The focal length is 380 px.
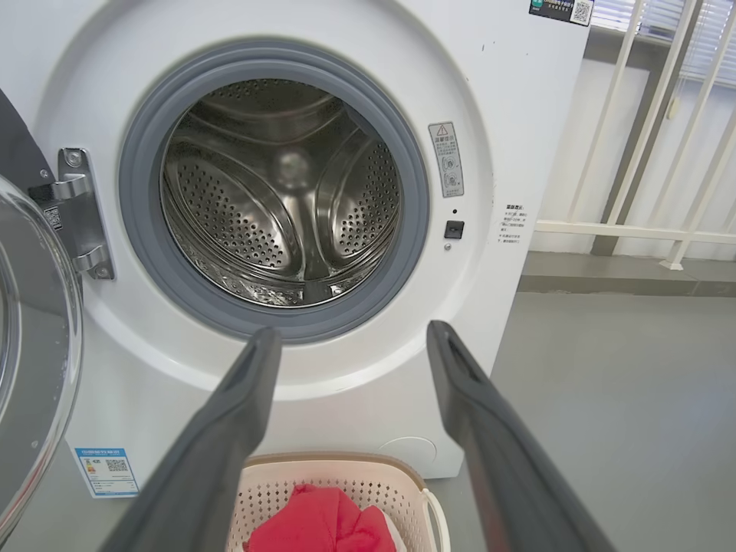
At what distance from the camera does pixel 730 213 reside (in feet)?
4.265

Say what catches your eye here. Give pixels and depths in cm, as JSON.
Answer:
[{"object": "basket", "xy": [349, 464], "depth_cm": 48.6}]

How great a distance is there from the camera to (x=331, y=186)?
2.150 ft

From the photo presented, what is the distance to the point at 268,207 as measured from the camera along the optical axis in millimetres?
685

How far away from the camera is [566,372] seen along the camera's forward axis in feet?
2.916

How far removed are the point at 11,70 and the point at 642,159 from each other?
5.049 feet

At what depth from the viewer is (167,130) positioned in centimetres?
32.9

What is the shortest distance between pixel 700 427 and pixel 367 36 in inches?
38.64

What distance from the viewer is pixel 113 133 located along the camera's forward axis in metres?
0.324

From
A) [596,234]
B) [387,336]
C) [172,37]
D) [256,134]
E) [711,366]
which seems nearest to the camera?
[172,37]

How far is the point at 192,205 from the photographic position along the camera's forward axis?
0.641 metres

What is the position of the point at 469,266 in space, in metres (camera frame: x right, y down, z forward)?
(0.118, -0.011, 0.436)

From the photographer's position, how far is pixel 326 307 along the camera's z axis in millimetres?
460

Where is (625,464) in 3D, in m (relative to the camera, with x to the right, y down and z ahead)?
(0.464, 0.342, 0.668)

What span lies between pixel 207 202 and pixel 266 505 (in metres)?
0.488

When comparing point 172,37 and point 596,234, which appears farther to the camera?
point 596,234

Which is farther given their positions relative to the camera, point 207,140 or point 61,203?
point 207,140

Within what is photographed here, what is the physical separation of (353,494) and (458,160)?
0.436 metres
